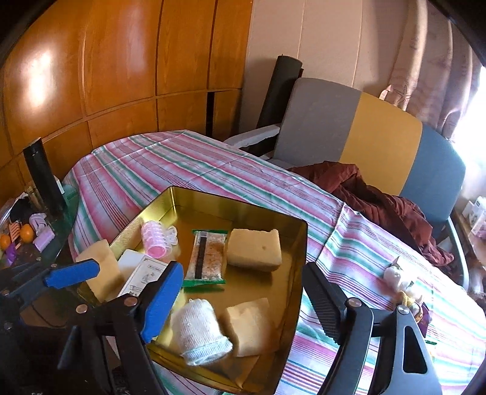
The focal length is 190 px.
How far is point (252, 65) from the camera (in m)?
1.097
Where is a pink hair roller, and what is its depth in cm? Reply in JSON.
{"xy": [156, 238], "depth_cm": 27.1}
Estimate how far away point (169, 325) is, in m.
0.205
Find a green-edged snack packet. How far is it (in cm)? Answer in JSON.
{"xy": [208, 258], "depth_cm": 27.1}
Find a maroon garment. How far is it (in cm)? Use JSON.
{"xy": [380, 194], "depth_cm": 48.6}
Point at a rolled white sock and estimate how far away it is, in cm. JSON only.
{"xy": [199, 330], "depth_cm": 16.5}
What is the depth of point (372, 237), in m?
0.366
